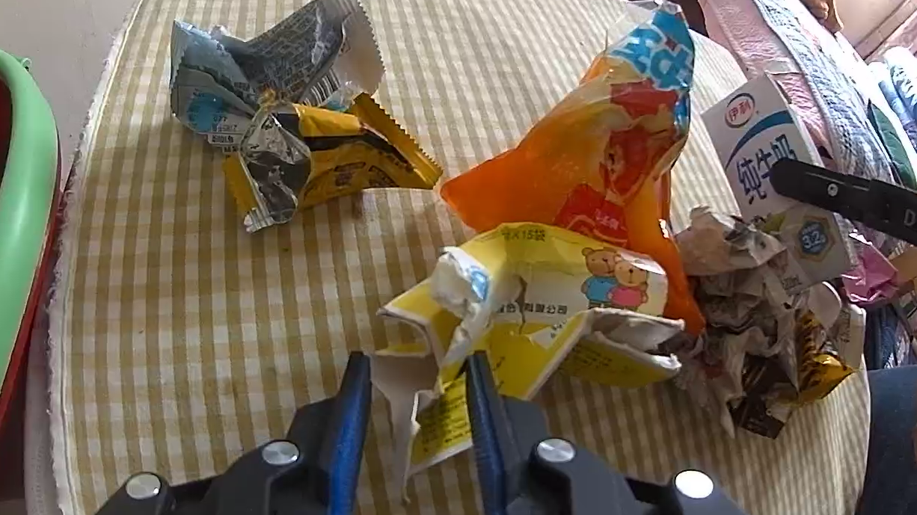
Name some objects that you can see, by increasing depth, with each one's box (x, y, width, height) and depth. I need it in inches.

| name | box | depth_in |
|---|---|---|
| yellow snack wrapper | [373, 223, 311, 263] | 5.4 |
| yellow snack wrapper | [224, 93, 218, 139] | 5.8 |
| orange plastic bag | [441, 1, 263, 335] | 5.9 |
| white milk carton | [702, 75, 151, 219] | 7.3 |

